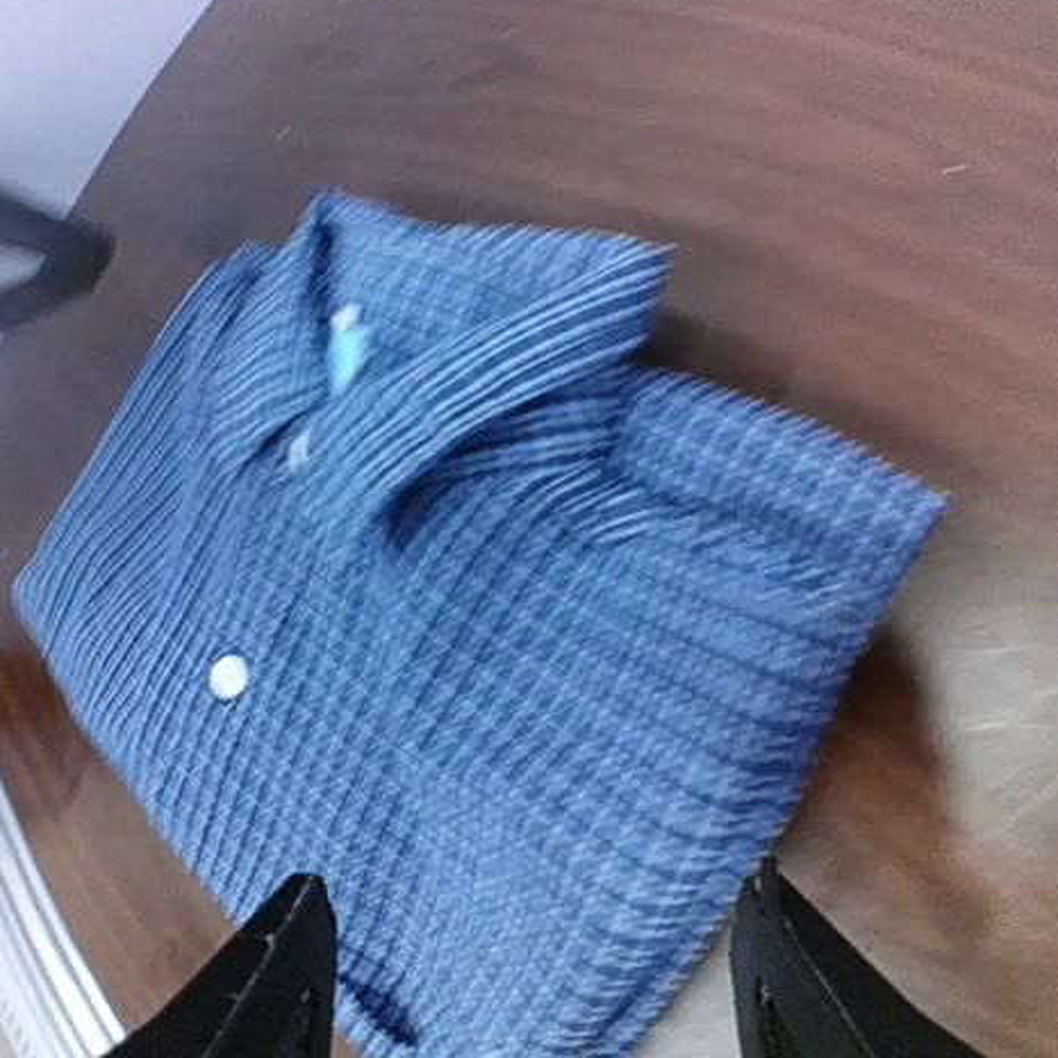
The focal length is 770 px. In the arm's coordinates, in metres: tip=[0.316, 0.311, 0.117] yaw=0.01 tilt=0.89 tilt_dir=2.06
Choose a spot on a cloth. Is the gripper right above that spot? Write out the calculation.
Cloth: pixel (481, 638)
Where the gripper would land: (699, 860)
Error right in the image ≈ -0.051 m
Error up in the image ≈ 0.055 m
Image right, in the arm's axes = (cos(yaw), sin(yaw)) = (cos(0.01), sin(0.01)) = (1.000, 0.010)
Image up, in the arm's axes = (-sin(yaw), cos(yaw)) = (-0.010, 1.000)
Move = error right * image right + error up * image up = -0.051 * (1.000, 0.010) + 0.055 * (-0.010, 1.000) = (-0.052, 0.054) m
Target = tip + move = (0.316, 0.311) + (-0.052, 0.054) = (0.264, 0.365) m
Distance to move = sqrt((-0.052)^2 + 0.054^2) = 0.075 m
Lined up (within 0.02 m)? 0.075 >= 0.02, so no
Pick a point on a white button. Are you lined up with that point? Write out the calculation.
White button: pixel (228, 672)
Where the gripper would land: (699, 860)
Error right in the image ≈ -0.146 m
Error up in the image ≈ 0.051 m
Image right, in the arm's axes = (cos(yaw), sin(yaw)) = (cos(0.01), sin(0.01)) = (1.000, 0.010)
Image up, in the arm's axes = (-sin(yaw), cos(yaw)) = (-0.010, 1.000)
Move = error right * image right + error up * image up = -0.146 * (1.000, 0.010) + 0.051 * (-0.010, 1.000) = (-0.147, 0.050) m
Target = tip + move = (0.316, 0.311) + (-0.147, 0.050) = (0.169, 0.361) m
Distance to move = sqrt((-0.147)^2 + 0.050^2) = 0.155 m
Lined up (within 0.02 m)? 0.155 >= 0.02, so no
